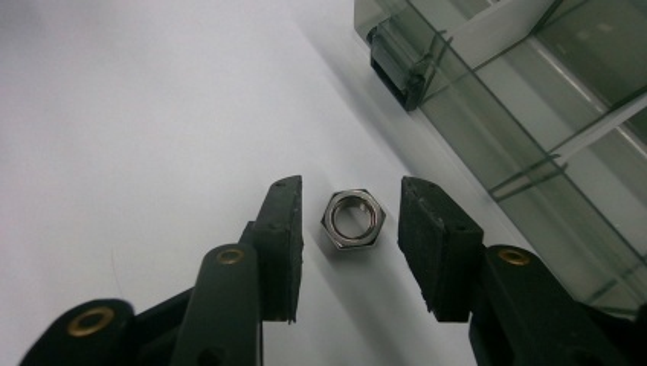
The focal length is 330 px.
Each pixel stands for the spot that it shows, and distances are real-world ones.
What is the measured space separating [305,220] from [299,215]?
0.126 feet

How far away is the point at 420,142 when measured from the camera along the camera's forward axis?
0.449 feet

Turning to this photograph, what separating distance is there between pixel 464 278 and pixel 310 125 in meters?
0.09

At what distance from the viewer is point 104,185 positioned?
0.451 feet

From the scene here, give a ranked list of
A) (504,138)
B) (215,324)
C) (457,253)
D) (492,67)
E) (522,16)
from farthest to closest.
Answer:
1. (492,67)
2. (522,16)
3. (504,138)
4. (457,253)
5. (215,324)

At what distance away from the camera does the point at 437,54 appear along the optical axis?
10.4cm

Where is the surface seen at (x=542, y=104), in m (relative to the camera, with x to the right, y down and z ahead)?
(0.092, -0.033, 0.138)

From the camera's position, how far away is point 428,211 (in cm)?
8.0

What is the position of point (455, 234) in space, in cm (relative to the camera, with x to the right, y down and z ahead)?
(2.8, 1.1, 7.0)

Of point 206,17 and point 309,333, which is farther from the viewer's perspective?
point 206,17

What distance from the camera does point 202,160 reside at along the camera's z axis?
0.455 feet

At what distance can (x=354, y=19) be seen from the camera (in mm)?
153

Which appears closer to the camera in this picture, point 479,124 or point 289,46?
point 479,124

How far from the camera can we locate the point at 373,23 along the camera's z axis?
130 millimetres

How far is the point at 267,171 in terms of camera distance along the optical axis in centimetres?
13.6

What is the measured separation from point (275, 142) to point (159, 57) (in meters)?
0.07

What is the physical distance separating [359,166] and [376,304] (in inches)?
2.08
